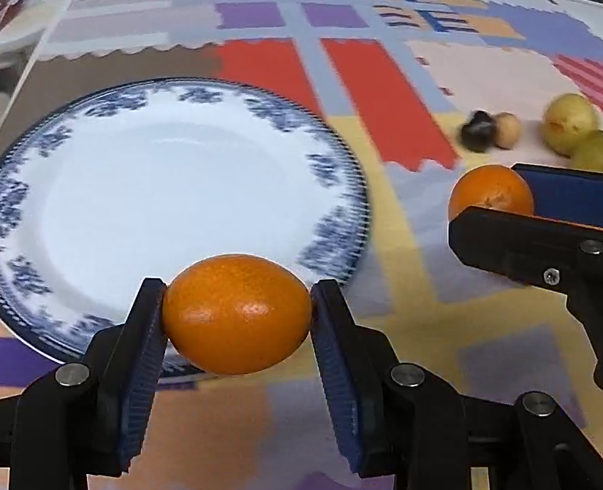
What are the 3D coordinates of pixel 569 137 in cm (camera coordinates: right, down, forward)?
(20.3, -7.0, 28.6)

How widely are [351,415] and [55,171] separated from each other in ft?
0.760

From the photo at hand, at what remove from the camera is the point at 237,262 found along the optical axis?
11.4 centimetres

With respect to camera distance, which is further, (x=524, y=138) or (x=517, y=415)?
(x=524, y=138)

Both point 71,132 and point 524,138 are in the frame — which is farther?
point 524,138

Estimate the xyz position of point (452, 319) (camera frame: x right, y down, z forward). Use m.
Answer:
(0.076, 0.039, 0.215)

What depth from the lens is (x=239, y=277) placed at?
0.357ft

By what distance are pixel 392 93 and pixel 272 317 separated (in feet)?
0.913

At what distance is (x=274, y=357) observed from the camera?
0.361 ft

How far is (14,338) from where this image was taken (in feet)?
0.572

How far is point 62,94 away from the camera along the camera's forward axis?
0.972 feet

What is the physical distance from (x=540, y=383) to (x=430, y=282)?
8.1 centimetres

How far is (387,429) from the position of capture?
0.080 meters

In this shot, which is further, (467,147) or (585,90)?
(585,90)

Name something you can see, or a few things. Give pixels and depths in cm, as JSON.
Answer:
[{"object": "orange", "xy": [237, 313], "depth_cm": 10.4}]

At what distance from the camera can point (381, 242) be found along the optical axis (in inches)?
9.48

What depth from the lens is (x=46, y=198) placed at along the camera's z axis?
225 millimetres

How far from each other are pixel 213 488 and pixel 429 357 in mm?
110
